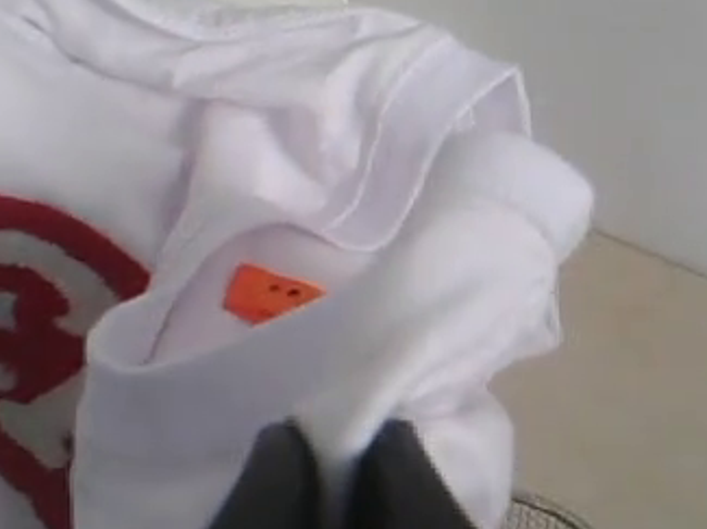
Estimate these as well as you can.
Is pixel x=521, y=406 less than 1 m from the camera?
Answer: Yes
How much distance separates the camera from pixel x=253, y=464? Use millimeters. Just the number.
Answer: 105
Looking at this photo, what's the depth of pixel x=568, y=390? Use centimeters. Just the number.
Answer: 82.5
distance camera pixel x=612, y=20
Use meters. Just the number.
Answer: 0.802
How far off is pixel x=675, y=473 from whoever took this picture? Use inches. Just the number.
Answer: 29.0
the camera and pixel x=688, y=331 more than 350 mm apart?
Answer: Yes
